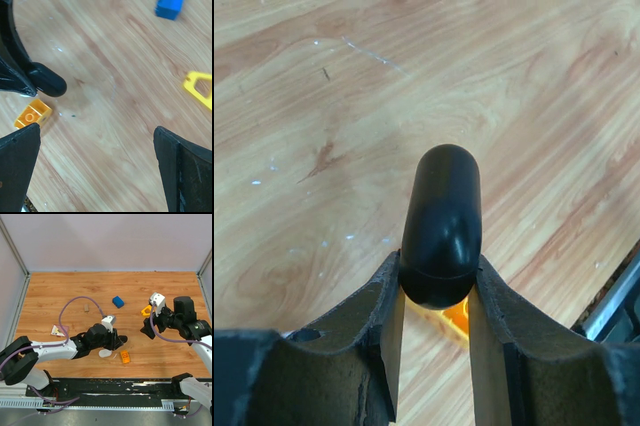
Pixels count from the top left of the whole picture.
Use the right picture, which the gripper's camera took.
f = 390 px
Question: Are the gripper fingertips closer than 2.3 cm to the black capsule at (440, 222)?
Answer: no

